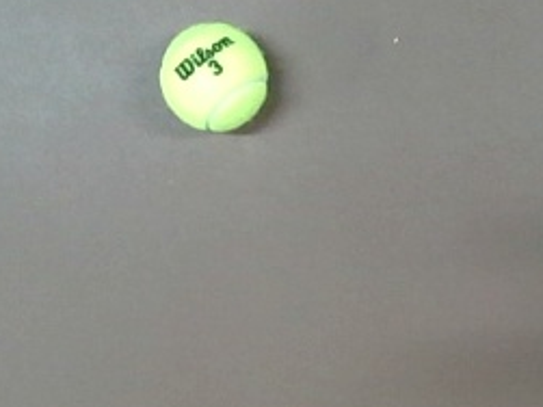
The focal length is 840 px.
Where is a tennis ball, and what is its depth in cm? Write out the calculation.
Location: (213, 74)
Edges: (161, 76), (267, 76)
Apparent span = 267 - 161 = 106 px
True span ≈ 6.6 cm
Distance from the camera = focal length * true span / apparent span = 840 * 6.6 / 106 = 52.3 cm
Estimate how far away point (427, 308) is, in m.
0.61
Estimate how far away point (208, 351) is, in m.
0.62
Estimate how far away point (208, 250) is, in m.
0.60
